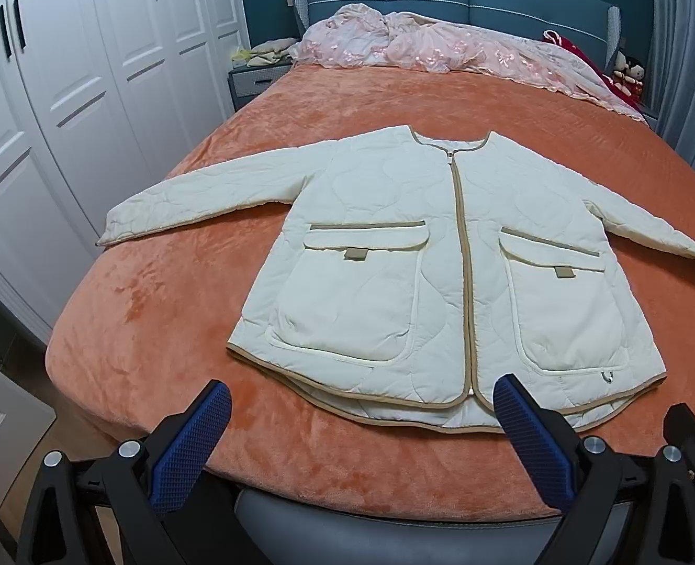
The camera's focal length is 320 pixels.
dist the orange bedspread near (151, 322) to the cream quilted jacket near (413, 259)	344 mm.
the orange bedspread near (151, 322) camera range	364 mm.
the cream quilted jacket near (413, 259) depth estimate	375 mm.
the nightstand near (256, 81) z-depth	1604 mm.
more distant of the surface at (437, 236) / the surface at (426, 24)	The surface at (426, 24).
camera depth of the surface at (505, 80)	1059 mm.
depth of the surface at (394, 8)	1235 mm.
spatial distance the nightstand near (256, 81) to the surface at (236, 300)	1777 mm.
